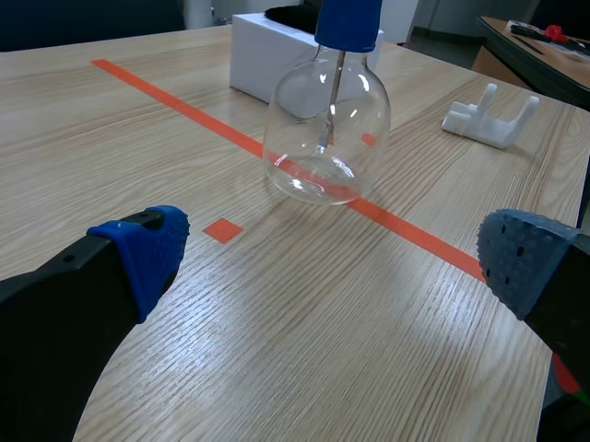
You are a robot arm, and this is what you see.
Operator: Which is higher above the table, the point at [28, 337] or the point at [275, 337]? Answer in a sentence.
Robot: It's the point at [28, 337].
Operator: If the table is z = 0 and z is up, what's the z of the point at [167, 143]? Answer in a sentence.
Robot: Its height is 0.0 cm.
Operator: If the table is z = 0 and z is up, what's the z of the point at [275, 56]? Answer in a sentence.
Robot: Its height is 5.2 cm.
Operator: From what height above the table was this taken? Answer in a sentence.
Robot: The camera is at 16.6 cm.
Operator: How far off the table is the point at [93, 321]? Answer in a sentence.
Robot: It's 9.7 cm up.
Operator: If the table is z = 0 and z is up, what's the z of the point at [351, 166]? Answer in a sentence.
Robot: It's 3.6 cm up.
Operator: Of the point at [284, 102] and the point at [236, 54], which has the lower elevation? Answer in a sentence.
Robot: The point at [236, 54] is lower.
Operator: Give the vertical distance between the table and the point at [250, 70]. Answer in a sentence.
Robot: It's 2.8 cm up.
